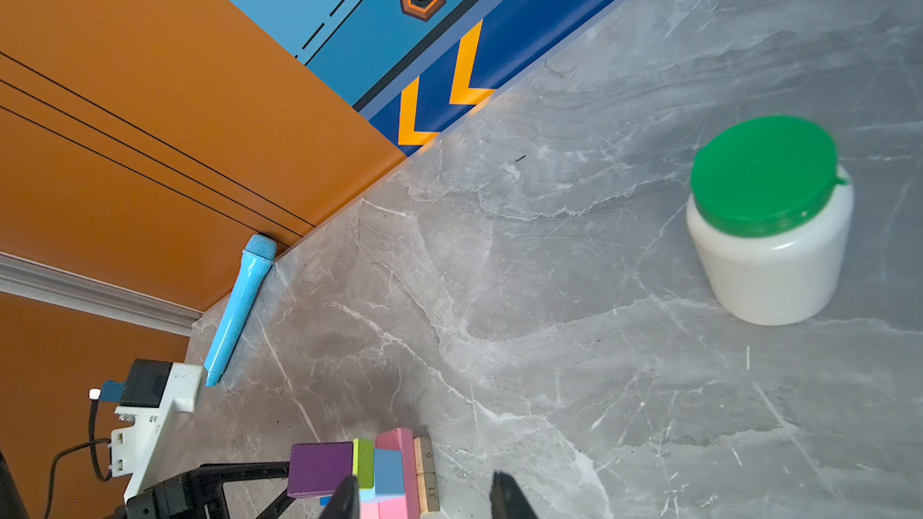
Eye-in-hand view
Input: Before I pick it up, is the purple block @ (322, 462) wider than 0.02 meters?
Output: Yep
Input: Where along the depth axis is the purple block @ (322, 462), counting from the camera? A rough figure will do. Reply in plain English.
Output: The estimated depth of the purple block @ (322, 462) from the camera is 26 centimeters.
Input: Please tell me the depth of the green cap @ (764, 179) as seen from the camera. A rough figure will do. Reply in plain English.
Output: Seen from the camera, the green cap @ (764, 179) lies at a depth of 13 centimeters.
